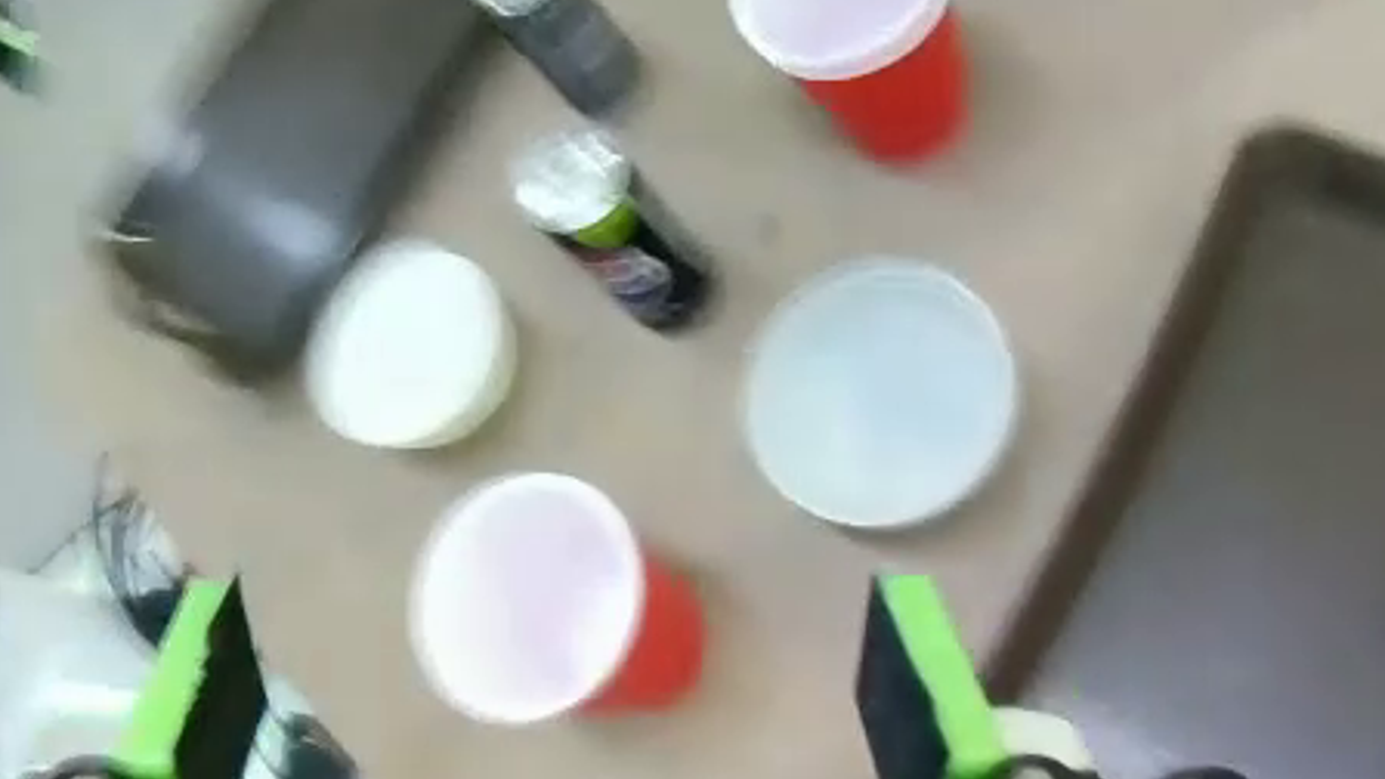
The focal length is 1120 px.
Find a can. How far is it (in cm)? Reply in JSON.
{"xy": [579, 193], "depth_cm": 48.7}
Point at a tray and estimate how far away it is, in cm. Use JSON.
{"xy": [1275, 595], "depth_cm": 35.6}
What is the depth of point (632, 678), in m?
0.420
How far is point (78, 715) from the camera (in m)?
0.796
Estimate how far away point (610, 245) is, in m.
0.493
